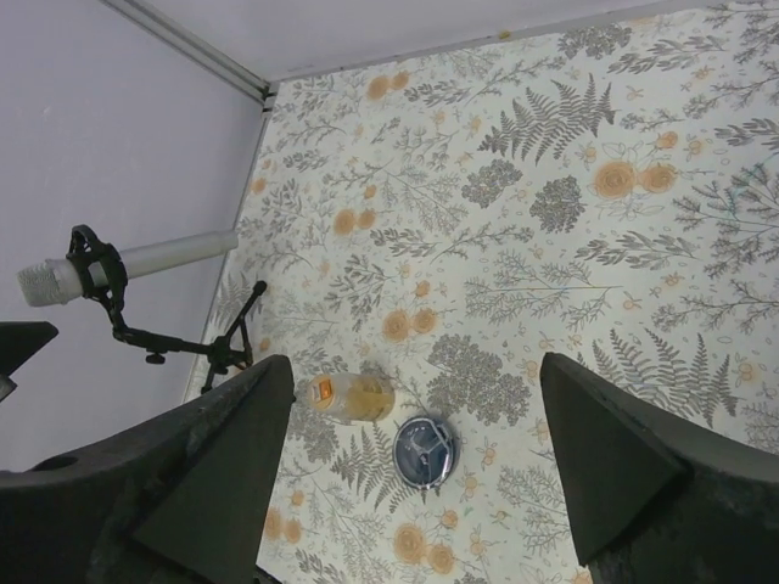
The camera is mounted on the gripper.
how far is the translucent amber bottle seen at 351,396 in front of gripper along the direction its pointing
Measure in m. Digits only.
0.19
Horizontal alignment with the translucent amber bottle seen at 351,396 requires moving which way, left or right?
left
